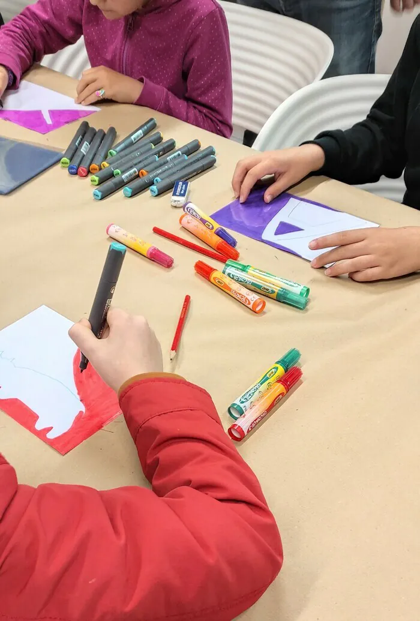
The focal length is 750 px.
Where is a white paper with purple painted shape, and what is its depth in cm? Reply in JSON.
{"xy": [287, 222], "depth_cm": 96.8}
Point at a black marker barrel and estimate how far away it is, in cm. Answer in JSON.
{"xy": [105, 293], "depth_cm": 74.2}
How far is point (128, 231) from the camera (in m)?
0.951
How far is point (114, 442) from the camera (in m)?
0.732
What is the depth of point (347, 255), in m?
0.891
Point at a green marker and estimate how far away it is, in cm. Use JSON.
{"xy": [270, 278], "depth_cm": 87.0}
